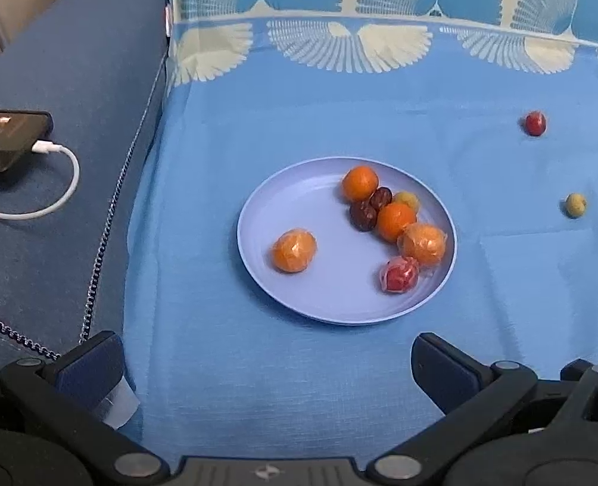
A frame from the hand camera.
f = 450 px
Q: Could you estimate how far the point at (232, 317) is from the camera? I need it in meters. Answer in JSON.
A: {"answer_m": 0.359}
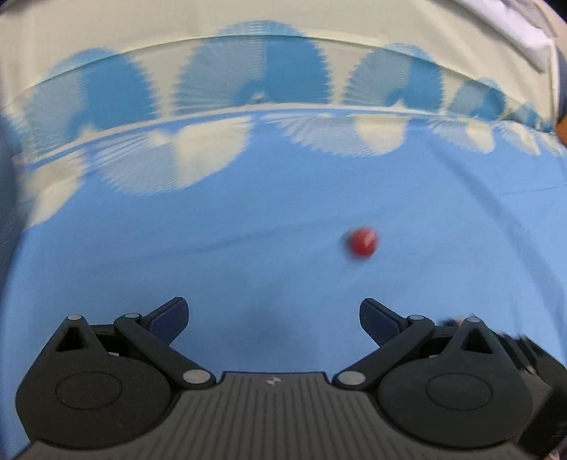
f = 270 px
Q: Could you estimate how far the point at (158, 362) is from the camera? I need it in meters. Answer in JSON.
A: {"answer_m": 0.064}
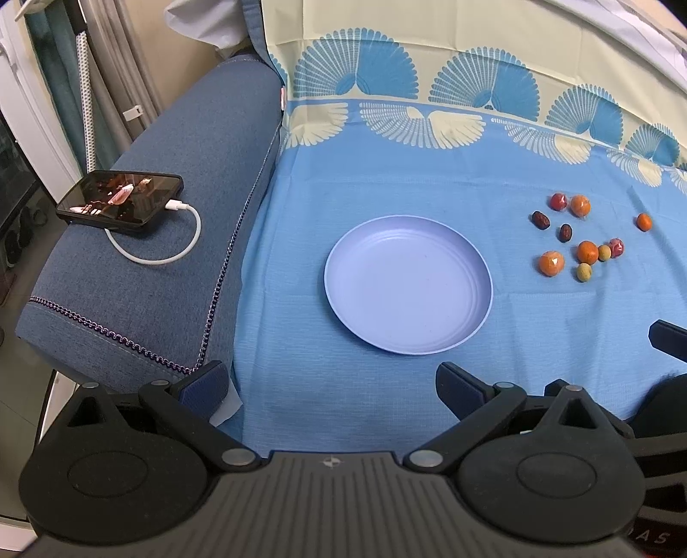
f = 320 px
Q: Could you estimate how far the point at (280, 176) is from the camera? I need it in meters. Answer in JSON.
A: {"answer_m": 0.512}
